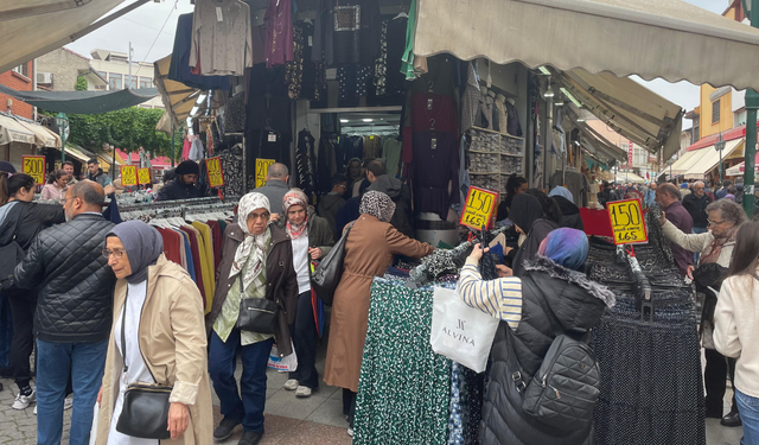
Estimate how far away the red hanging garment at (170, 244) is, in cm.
452.3
